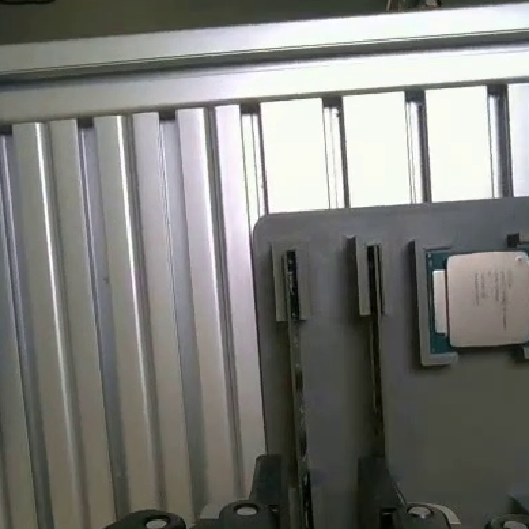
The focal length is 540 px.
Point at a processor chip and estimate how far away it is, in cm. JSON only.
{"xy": [488, 286], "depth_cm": 23.9}
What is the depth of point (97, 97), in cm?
25.8
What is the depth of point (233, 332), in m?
0.26
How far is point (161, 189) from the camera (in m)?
0.26
